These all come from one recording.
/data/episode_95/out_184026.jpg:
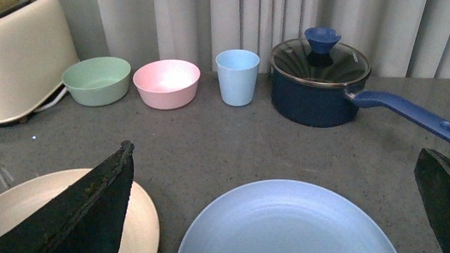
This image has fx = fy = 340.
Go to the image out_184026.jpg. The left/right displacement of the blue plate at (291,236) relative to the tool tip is 4.6 cm to the right.
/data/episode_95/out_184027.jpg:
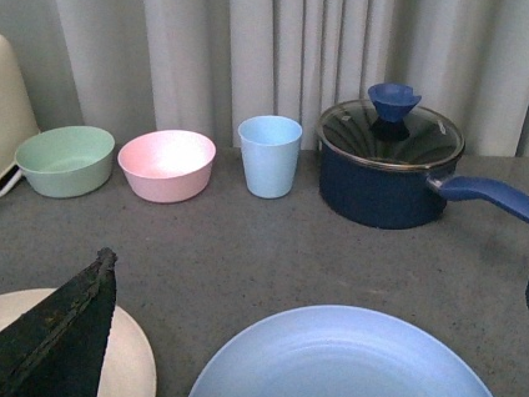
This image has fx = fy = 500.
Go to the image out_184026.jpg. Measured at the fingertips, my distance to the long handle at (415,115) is 40.6 cm.
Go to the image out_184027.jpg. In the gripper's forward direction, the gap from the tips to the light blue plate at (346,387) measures 16.7 cm.
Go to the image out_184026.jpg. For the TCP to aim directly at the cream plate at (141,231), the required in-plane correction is 11.8 cm to the left and 25.0 cm down.
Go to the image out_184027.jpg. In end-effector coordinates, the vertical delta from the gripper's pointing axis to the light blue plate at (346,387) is 27.1 cm down.
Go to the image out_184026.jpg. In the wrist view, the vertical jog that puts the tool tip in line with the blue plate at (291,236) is 27.2 cm down.
